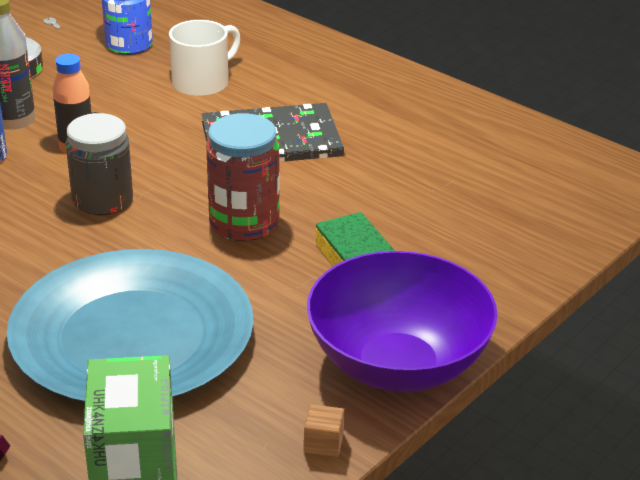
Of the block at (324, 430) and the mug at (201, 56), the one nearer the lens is the block.
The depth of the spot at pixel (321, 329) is 1.41 meters.
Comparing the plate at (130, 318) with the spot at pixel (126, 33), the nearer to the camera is the plate at (130, 318).
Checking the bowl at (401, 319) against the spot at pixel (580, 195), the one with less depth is the bowl at (401, 319).
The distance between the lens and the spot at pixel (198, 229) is 1.62 meters.
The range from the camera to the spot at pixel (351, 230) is 1.57 meters.
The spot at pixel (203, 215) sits 1.64 meters from the camera.
